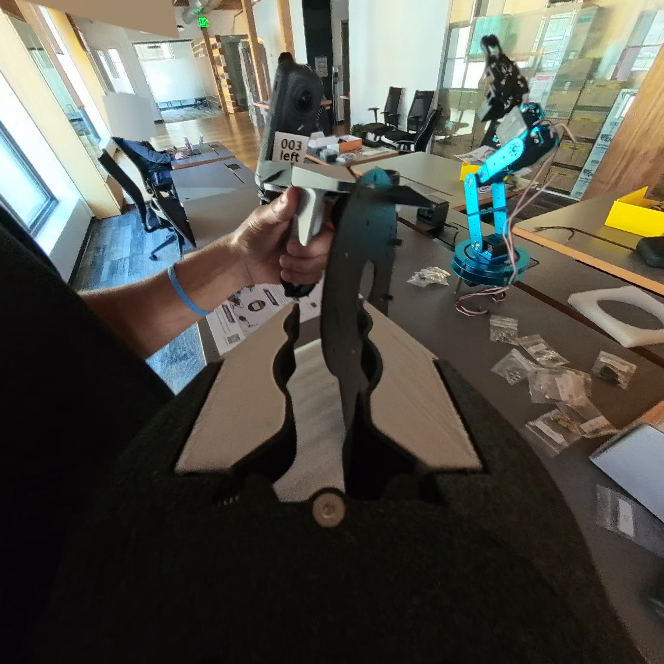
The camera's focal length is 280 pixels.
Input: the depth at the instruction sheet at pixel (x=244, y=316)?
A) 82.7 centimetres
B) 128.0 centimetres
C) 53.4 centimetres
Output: C
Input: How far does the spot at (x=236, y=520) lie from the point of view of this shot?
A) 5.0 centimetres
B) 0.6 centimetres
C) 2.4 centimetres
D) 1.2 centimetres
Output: A
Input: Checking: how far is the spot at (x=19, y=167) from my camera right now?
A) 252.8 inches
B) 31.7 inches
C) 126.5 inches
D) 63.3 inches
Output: C
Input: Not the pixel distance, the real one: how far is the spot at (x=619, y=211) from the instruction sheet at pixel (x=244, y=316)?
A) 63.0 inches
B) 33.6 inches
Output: A
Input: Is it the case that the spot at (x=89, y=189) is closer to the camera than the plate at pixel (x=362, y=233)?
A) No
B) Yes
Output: A
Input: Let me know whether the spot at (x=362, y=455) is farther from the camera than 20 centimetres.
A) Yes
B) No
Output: A
